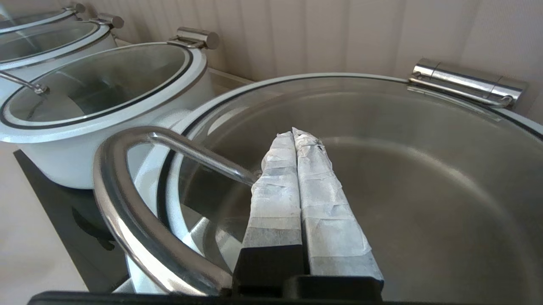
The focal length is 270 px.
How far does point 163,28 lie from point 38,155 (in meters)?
0.48

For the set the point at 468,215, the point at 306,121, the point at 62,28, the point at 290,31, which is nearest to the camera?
the point at 468,215

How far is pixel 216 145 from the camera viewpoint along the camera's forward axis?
265 millimetres

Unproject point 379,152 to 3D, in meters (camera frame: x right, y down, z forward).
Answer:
(0.134, -0.001, 0.340)

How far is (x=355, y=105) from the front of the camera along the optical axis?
1.111 ft

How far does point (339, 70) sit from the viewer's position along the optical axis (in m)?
0.43

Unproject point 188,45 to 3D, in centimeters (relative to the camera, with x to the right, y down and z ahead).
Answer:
(-15.3, -19.8, 49.8)

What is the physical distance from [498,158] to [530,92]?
91 millimetres

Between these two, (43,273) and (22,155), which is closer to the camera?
(43,273)

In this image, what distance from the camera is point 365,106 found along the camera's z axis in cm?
33.6

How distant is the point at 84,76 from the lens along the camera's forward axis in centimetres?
49.9

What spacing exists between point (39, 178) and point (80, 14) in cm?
81.3

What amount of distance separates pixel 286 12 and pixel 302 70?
97 millimetres

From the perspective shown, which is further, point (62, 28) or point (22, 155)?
point (62, 28)

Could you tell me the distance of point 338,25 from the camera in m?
0.39

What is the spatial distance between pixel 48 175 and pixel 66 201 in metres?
0.06

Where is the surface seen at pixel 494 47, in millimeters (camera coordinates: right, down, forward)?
(235, -112, 285)

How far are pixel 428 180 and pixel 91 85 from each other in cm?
56.8

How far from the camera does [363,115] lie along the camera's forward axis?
34.0 cm

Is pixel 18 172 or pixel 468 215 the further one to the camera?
pixel 18 172

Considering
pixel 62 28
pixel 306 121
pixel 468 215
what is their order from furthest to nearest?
pixel 62 28 > pixel 306 121 > pixel 468 215

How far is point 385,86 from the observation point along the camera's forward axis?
32.9 cm

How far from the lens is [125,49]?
1.764 ft
